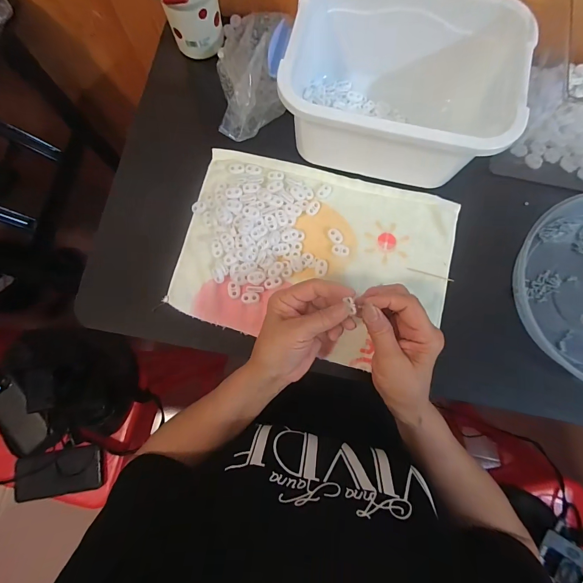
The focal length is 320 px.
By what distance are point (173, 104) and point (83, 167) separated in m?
0.475

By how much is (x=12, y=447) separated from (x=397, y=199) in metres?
0.846

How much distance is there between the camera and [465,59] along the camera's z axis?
410 mm

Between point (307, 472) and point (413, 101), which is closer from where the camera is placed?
point (307, 472)

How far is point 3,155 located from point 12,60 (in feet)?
0.588

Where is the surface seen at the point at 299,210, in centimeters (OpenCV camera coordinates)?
(1.0, -10.5, 41.5)

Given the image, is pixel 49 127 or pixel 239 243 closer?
pixel 239 243

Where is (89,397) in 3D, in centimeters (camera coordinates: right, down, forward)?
(-39.6, 20.7, 62.3)

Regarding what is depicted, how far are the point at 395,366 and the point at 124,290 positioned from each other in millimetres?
368

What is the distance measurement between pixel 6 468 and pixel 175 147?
2.542 feet

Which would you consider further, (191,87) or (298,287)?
(191,87)

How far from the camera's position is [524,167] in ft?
1.428

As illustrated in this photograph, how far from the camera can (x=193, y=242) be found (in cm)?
41.2

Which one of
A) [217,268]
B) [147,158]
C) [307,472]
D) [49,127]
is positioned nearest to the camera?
[307,472]

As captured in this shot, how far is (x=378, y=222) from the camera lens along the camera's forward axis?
423mm

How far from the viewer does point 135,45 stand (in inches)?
23.04

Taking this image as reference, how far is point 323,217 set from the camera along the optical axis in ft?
1.376

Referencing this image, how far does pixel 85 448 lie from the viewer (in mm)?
631

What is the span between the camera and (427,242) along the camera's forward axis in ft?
1.361

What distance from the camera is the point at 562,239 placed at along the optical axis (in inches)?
16.48

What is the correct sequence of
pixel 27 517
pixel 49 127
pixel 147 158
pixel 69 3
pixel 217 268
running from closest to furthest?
pixel 217 268
pixel 147 158
pixel 69 3
pixel 49 127
pixel 27 517

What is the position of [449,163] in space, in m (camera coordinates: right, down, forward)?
(0.191, -0.155, 0.393)

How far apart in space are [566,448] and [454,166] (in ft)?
4.165
